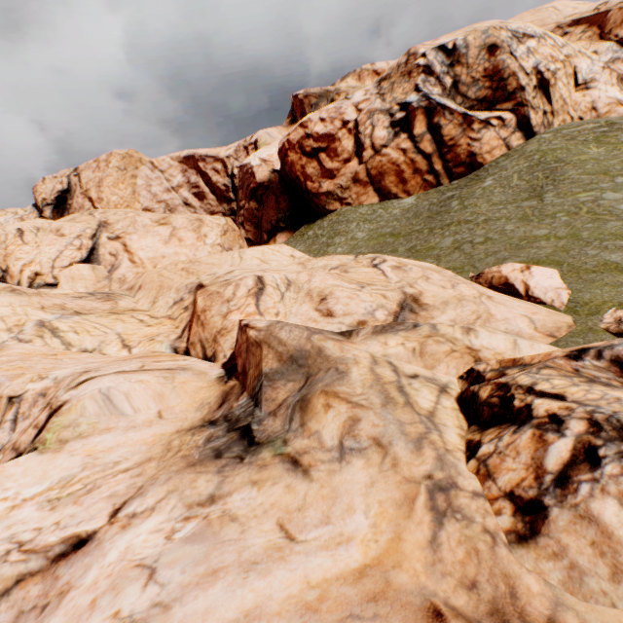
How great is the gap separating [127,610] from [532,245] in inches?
756

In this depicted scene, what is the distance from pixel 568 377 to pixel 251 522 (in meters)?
5.69

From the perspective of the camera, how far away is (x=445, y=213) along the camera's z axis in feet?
82.0

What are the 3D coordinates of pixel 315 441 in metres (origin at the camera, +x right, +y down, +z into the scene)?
(0.08, 2.39, 5.74)

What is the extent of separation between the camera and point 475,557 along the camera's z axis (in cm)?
332

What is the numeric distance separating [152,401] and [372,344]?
6.35 meters

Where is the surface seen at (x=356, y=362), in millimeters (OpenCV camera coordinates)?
(1081, 1221, 7441)

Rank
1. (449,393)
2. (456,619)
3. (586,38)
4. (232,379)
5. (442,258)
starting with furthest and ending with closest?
(586,38), (442,258), (232,379), (449,393), (456,619)

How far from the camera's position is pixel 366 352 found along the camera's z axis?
27.5 feet

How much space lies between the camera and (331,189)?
35.4 m

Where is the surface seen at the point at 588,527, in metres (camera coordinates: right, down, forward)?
(2.69, 2.09, 3.02)

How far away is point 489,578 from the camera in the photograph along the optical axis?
311 centimetres

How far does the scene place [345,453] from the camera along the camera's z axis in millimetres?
5223

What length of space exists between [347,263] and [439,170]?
23.3 m

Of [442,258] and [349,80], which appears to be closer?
[442,258]

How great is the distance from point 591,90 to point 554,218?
33131mm

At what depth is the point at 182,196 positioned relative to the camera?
192 ft

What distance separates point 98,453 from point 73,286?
23837mm

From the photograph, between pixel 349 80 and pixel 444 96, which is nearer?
pixel 444 96

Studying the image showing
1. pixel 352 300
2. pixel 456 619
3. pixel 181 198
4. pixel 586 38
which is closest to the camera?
pixel 456 619

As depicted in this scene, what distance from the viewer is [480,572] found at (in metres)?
3.18

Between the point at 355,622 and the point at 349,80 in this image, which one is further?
the point at 349,80

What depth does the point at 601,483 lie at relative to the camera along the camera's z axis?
3.22 meters
